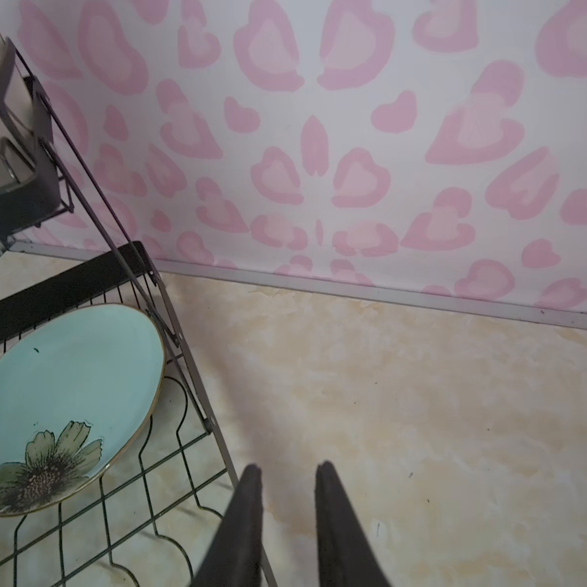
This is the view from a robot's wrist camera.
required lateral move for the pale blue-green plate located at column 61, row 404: left
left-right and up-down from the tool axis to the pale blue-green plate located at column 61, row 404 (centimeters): left: 22.5; down: 15.6
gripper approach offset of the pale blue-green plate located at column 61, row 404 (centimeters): 19.3
